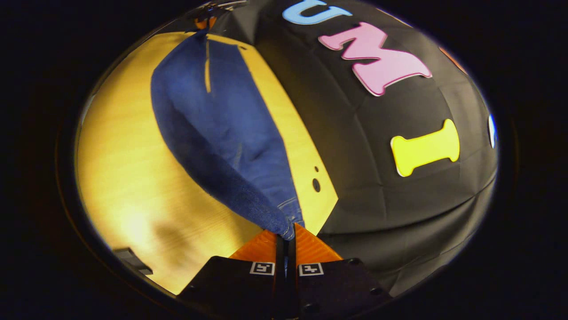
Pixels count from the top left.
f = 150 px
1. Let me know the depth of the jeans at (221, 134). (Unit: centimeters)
26.0 cm or so.
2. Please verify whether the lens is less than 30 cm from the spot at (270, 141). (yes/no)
No.
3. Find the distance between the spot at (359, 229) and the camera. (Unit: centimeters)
About 55.6 cm.
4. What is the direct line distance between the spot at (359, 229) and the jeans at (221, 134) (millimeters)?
Around 718 mm.
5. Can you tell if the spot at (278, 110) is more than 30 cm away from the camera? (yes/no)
Yes.
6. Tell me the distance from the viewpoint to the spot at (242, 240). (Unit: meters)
Depth: 0.198 m.
